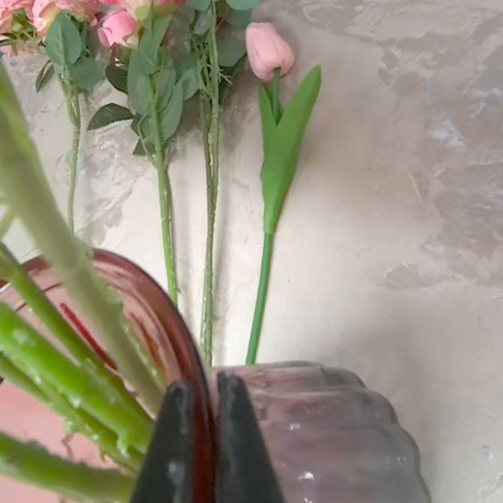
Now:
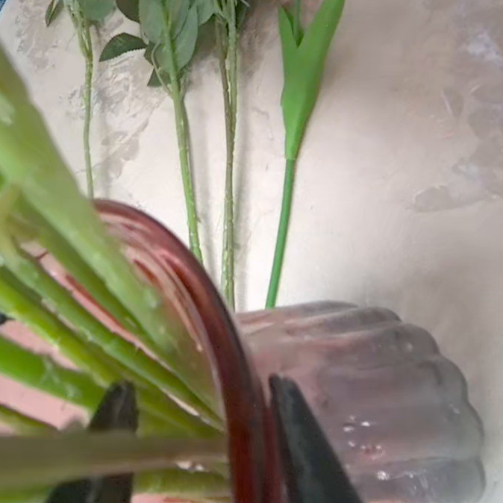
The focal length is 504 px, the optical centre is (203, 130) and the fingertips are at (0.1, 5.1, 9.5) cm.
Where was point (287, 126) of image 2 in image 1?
[266, 199]
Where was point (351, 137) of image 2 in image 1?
[326, 213]
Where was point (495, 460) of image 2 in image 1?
out of view
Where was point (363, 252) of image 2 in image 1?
[336, 326]
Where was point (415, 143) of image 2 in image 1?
[385, 221]
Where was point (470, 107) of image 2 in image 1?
[436, 189]
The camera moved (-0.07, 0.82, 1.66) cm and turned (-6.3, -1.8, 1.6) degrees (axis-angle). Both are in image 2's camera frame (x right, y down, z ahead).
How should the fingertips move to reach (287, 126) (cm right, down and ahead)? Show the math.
In image 1: (266, 199)
Lens distortion: small, but non-square pixels can throw off triangulation
Depth by eye ≈ 34.5 cm
Right of the camera = (x - centre x) × depth / focal length = (287 - 203) × 34.5 / 504 = 5.8 cm
Down from the camera = (y - centre y) × depth / focal length = (126 - 130) × 34.5 / 504 = -0.3 cm
Offset = (right, down, depth) - fingertips = (5.8, -0.3, 34.5) - (0.1, 5.1, 9.5) = (5.7, -5.4, 25.0) cm
Between the fingers? no
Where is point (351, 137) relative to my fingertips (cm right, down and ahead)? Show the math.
In image 1: (326, 213)
Lens distortion: small, but non-square pixels can throw off triangulation
Depth by eye ≈ 32.4 cm
Right of the camera = (x - centre x) × depth / focal length = (351 - 203) × 32.4 / 504 = 9.5 cm
Down from the camera = (y - centre y) × depth / focal length = (137 - 130) × 32.4 / 504 = 0.4 cm
Offset = (right, down, depth) - fingertips = (9.5, 0.4, 32.4) - (0.1, 5.1, 9.5) = (9.4, -4.7, 22.9) cm
Between the fingers? no
